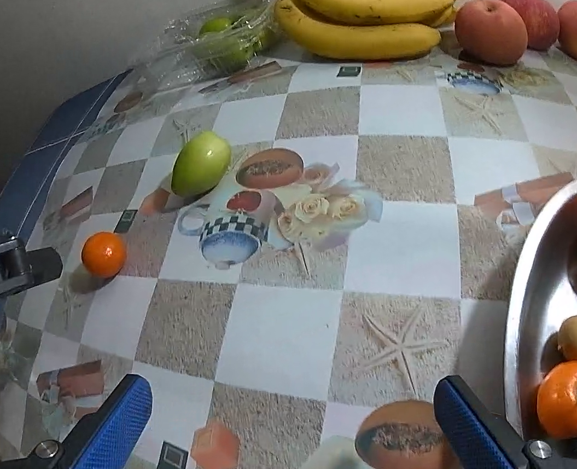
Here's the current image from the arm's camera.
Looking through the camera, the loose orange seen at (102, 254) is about 22.7 centimeters away.
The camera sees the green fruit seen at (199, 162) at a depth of 23.6 centimeters.
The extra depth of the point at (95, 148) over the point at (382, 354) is 20.3 centimeters.
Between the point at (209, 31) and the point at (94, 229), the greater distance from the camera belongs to the point at (209, 31).
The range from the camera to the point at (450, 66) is 26.5 centimeters.
